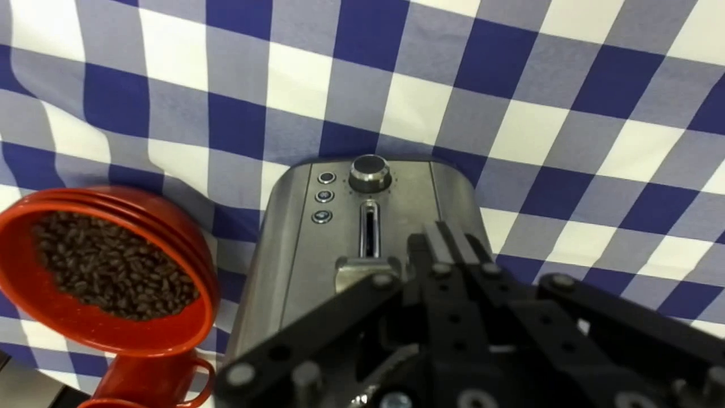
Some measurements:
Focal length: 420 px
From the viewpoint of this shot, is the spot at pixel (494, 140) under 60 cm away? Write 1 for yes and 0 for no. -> 1
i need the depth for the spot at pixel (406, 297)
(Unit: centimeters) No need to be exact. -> 12
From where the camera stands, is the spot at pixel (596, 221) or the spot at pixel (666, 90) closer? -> spot at pixel (666, 90)
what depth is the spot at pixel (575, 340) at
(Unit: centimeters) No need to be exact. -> 9
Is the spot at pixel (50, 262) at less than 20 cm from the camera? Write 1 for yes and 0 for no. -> 0
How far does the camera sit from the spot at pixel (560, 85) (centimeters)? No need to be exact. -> 26
